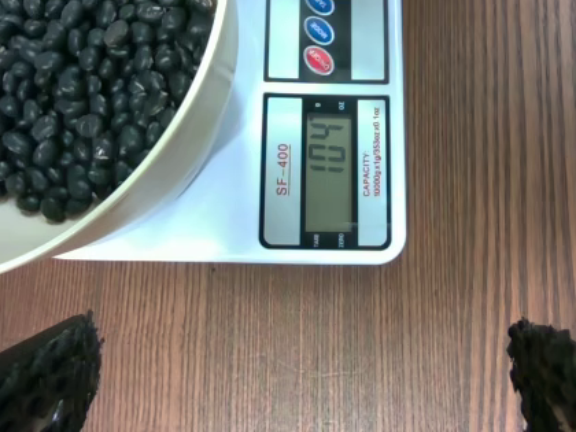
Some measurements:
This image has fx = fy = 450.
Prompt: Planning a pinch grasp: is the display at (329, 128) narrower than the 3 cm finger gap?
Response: yes

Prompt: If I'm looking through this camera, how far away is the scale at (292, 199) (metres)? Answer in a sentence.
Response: The scale at (292, 199) lies at roughly 0.191 m from the camera.

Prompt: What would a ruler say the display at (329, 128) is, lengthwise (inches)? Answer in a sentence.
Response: Tip to tip, the display at (329, 128) measures about 2.0 in.

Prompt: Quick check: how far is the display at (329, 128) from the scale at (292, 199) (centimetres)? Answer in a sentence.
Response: Measured point to point, the display at (329, 128) and the scale at (292, 199) are 3.5 cm apart.

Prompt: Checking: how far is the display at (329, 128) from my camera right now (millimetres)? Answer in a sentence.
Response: The depth of the display at (329, 128) is 196 mm.

